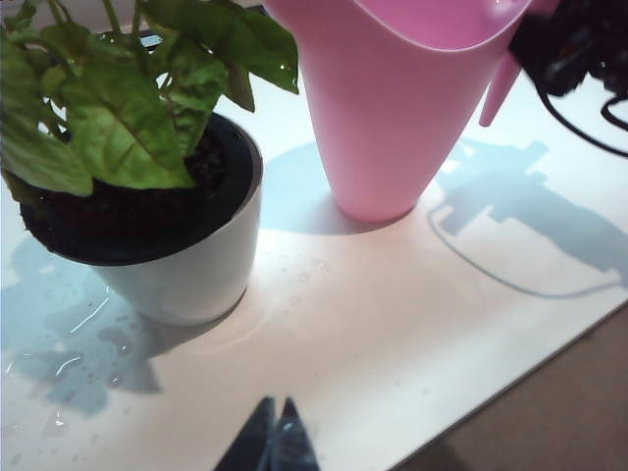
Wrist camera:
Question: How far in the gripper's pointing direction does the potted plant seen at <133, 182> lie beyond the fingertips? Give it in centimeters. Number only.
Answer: 8.6

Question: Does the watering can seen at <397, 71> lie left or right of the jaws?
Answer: right

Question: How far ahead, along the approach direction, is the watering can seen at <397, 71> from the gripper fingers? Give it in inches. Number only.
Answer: 7.9

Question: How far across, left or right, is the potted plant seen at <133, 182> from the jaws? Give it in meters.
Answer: 0.060 to the left

